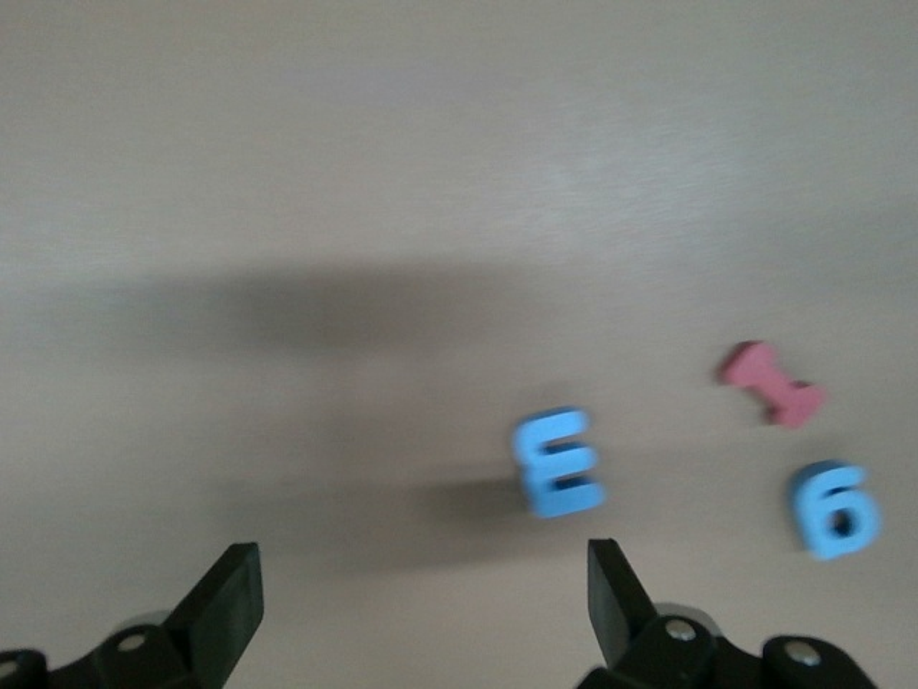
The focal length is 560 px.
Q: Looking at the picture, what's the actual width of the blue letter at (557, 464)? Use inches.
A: 1.1 in
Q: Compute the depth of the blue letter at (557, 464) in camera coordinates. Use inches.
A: 7.7 in
